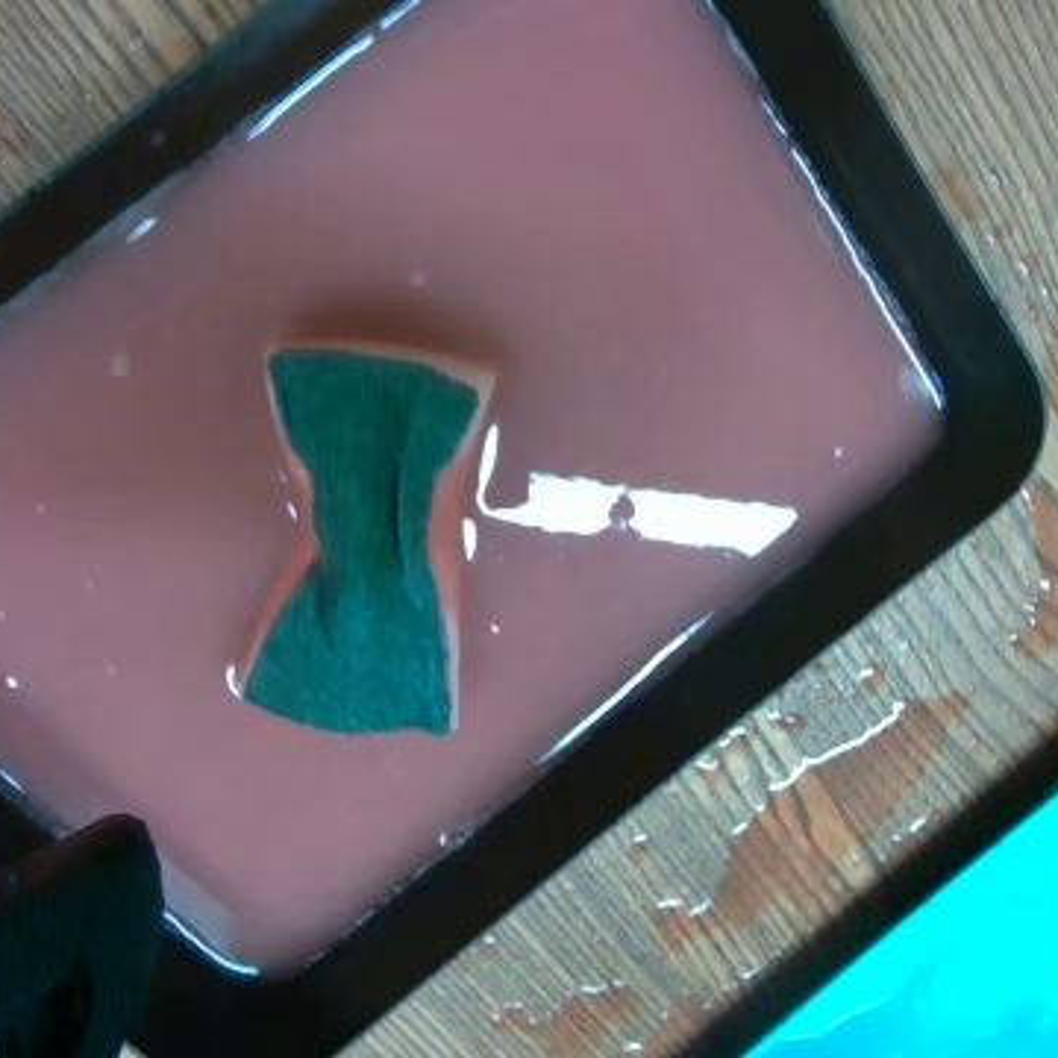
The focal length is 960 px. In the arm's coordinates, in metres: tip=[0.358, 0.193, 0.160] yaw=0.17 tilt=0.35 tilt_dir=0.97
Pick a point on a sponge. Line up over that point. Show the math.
Sponge: at (348, 671)
Spot straight below the gripper: (468, 536)
Offset right in the image ≈ -0.030 m
Offset up in the image ≈ -0.026 m
Image right, in the arm's axes = (cos(yaw), sin(yaw)) = (cos(0.17), sin(0.17)) = (0.986, 0.169)
Image up, in the arm's axes = (-sin(yaw), cos(yaw)) = (-0.169, 0.986)
Move = offset right * image right + offset up * image up = -0.030 * (0.986, 0.169) + (-0.026) * (-0.169, 0.986) = (-0.025, -0.031) m
Goal = tip + move = (0.358, 0.193) + (-0.025, -0.031) = (0.333, 0.162) m
Length of the move = sqrt((-0.025)^2 + (-0.031)^2) = 0.040 m
Lined up before the move (within 0.02 m)? 0.040 >= 0.02, so no
